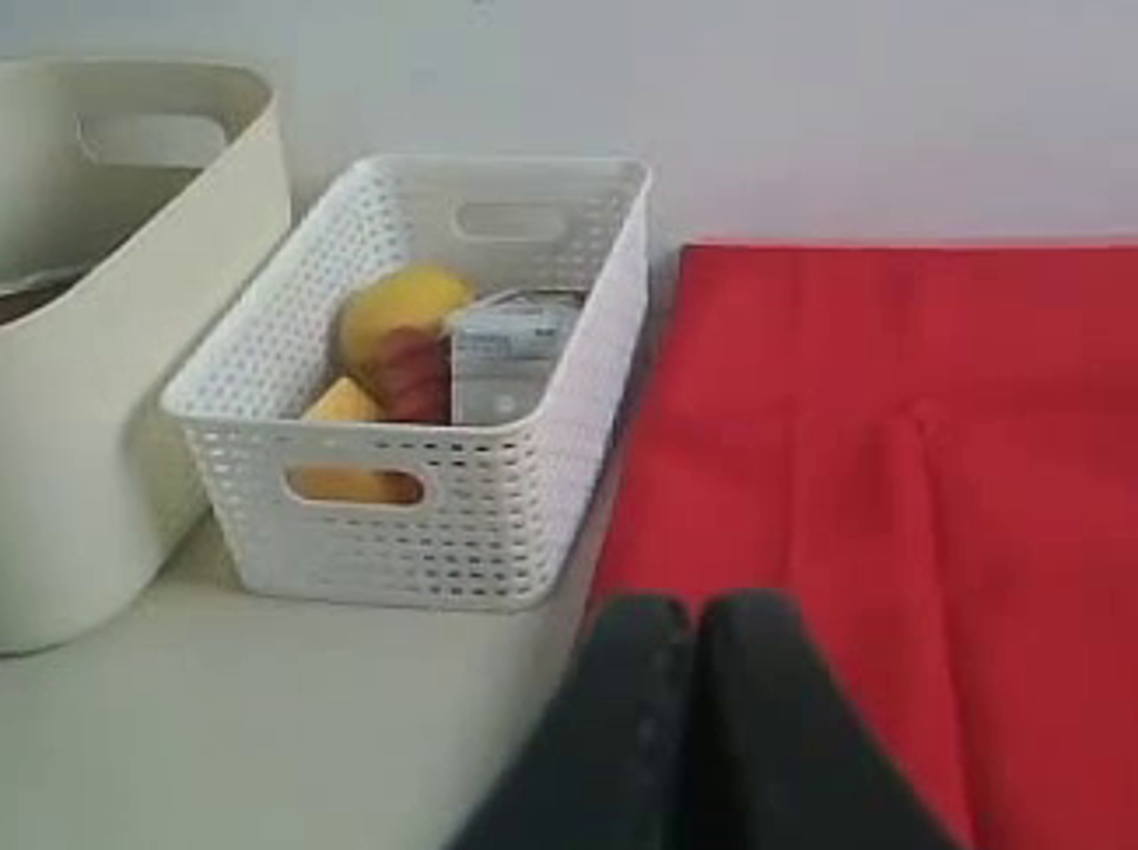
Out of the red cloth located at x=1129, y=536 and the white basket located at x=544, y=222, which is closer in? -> The red cloth
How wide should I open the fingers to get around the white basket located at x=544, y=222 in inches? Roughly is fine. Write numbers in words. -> Seven inches
